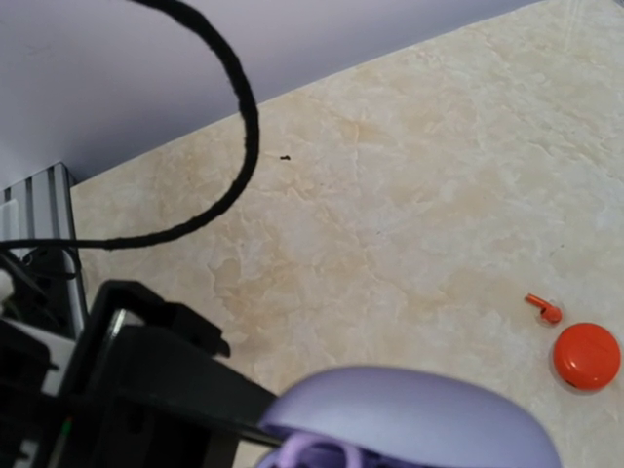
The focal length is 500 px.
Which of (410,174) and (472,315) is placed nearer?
(472,315)

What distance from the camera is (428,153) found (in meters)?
0.460

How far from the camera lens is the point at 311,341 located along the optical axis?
1.245 feet

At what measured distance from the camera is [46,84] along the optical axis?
462 mm

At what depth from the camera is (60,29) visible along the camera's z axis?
0.426 meters

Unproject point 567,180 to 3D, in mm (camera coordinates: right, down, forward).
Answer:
(236, -48, 419)

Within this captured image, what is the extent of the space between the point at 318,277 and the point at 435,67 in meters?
0.281

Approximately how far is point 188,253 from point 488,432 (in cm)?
38.5

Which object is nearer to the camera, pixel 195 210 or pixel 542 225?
pixel 542 225

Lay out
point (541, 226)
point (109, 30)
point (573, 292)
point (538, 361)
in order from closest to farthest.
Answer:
point (538, 361)
point (573, 292)
point (541, 226)
point (109, 30)

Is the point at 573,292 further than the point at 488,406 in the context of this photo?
Yes

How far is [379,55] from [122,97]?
1.041ft

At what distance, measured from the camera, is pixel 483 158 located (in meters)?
0.447

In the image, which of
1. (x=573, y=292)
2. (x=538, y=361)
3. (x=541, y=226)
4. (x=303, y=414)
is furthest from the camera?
(x=541, y=226)

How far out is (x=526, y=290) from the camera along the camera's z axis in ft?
1.222

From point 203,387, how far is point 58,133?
0.485 meters

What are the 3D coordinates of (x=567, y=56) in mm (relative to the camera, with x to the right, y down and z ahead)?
(294, -201, 506)

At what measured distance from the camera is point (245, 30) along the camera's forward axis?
1.681ft

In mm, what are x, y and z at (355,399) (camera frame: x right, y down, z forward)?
(9, 30, 88)

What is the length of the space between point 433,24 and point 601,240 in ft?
1.177

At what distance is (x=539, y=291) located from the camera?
0.370 m

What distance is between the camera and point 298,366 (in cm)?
37.1

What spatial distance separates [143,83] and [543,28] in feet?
1.533
